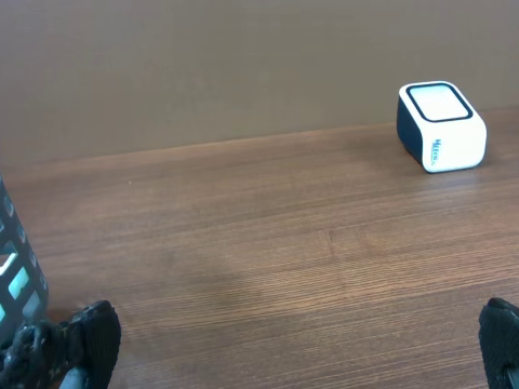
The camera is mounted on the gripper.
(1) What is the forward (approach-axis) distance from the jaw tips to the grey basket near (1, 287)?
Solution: 96 millimetres.
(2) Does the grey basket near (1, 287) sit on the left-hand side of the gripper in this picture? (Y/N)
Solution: Y.
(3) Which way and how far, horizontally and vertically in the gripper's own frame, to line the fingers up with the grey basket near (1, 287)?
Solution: 185 millimetres to the left; 74 millimetres down.
